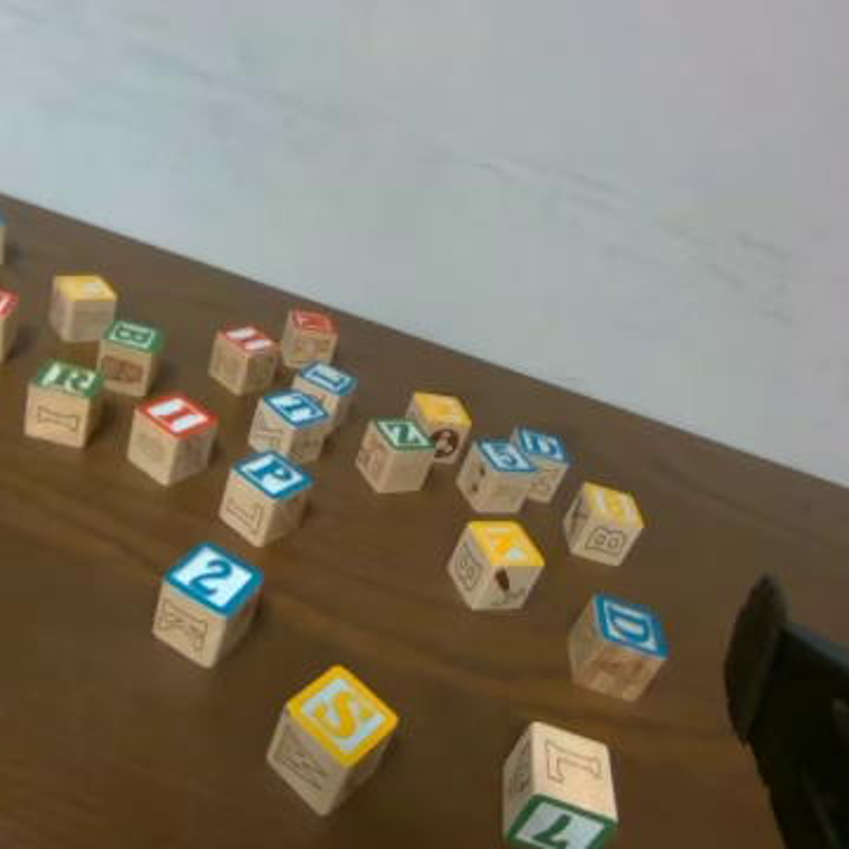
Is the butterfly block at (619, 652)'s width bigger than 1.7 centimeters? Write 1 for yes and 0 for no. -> 1
